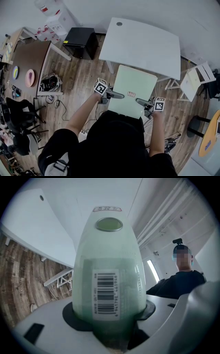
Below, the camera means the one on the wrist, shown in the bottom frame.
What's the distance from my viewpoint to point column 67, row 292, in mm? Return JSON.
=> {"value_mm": 883}
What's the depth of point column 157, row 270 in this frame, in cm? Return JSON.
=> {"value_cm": 183.6}
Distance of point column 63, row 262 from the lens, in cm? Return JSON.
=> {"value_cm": 32.7}
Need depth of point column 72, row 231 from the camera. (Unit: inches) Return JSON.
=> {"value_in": 29.4}
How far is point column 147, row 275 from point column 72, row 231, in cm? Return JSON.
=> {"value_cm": 327.9}
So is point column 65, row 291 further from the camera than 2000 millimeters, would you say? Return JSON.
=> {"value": false}
